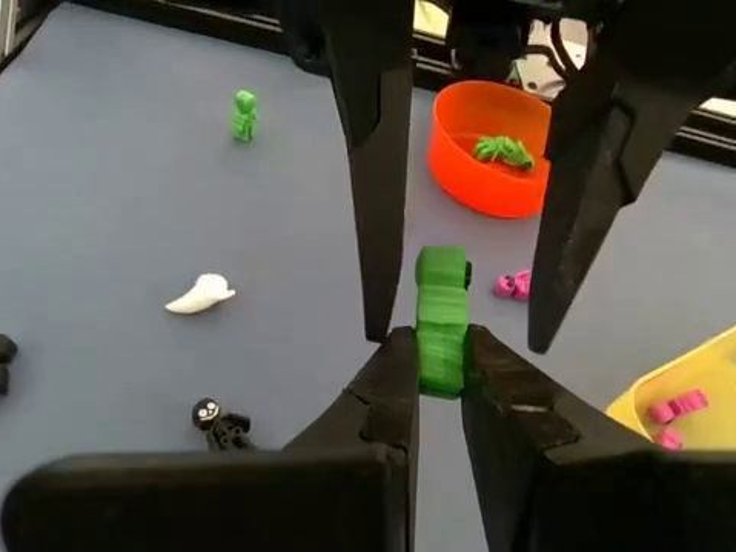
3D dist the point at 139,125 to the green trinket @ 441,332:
32 centimetres
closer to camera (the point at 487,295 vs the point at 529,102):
the point at 487,295
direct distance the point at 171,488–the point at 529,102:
42 centimetres
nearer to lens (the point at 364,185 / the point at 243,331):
the point at 364,185
